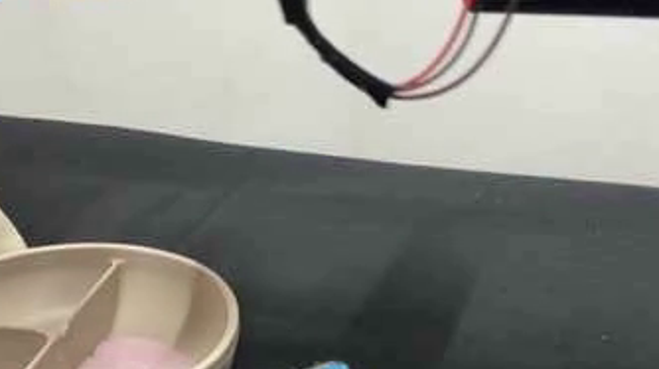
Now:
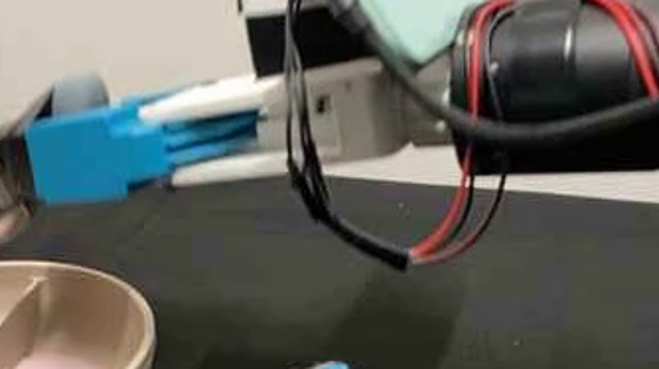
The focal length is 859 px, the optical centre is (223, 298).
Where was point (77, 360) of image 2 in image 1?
[162, 343]
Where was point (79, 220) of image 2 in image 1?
[154, 203]
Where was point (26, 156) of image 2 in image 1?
moved
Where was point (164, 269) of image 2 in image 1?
[241, 254]
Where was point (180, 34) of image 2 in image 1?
[257, 17]
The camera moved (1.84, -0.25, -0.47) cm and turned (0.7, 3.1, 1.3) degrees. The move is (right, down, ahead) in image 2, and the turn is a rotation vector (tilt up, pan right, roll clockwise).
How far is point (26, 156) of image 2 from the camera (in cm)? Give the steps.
Same point in image 1: it moved, so can't triangulate
Depth ≈ 36.2 cm
